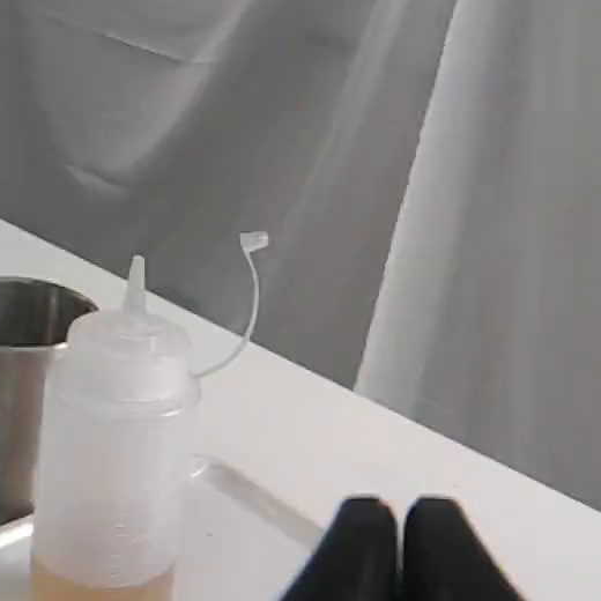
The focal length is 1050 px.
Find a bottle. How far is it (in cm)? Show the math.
Position in the image: (113, 469)
Opposite edges: (38, 460), (189, 476)
Apparent size = sqrt((189 - 38)**2 + (476 - 460)**2) = 152 px
True size ~ 6.7 cm
Distance = focal length * true size / apparent size = 1050 * 6.7 / 152 = 46.3 cm
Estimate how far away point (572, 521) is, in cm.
74.2
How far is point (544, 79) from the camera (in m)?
1.436
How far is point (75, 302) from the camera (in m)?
0.615
